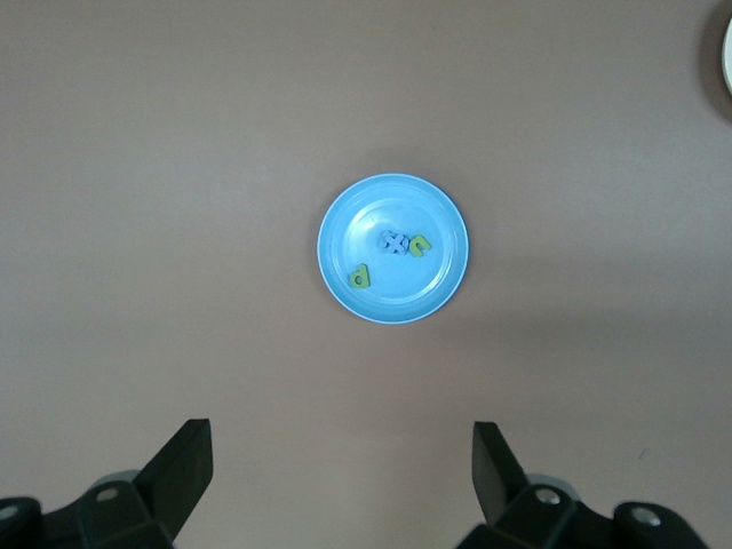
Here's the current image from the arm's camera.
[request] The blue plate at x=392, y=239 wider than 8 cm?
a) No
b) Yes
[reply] b) Yes
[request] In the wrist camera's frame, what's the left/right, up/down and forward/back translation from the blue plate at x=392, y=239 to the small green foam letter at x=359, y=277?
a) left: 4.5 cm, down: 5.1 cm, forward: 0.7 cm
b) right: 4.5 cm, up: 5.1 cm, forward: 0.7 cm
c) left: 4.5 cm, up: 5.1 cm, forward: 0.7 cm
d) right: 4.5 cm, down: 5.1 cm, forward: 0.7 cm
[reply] a) left: 4.5 cm, down: 5.1 cm, forward: 0.7 cm
